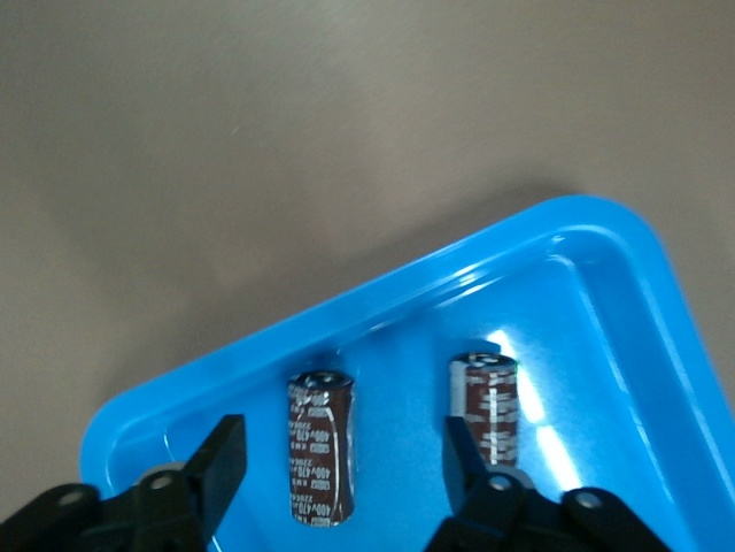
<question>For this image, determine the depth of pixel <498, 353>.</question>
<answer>The image puts pixel <498, 353> at a depth of 20.5 cm.</answer>
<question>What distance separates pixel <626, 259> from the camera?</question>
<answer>Pixel <626, 259> sits 17.4 cm from the camera.</answer>
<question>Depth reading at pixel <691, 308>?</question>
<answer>The image puts pixel <691, 308> at a depth of 20.5 cm.</answer>
